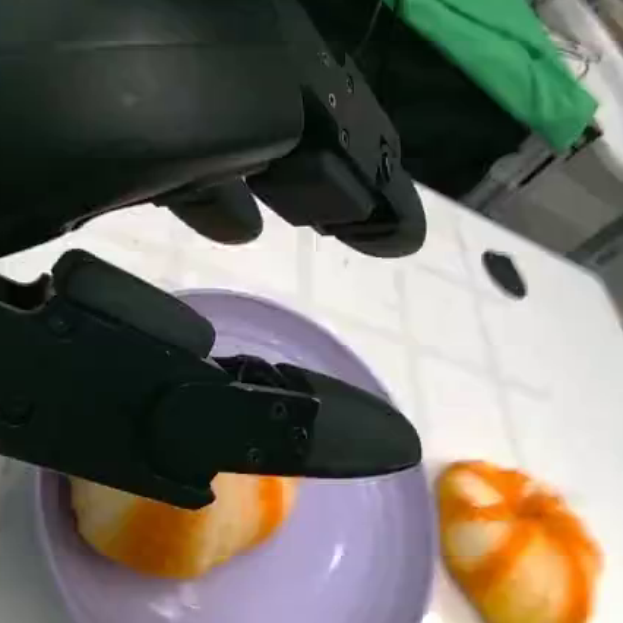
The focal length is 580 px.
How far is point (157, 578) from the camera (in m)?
0.233
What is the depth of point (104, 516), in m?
0.211
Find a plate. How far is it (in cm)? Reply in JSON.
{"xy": [337, 591], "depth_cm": 27.0}
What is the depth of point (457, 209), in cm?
59.5
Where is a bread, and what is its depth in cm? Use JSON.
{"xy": [176, 533], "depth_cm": 21.2}
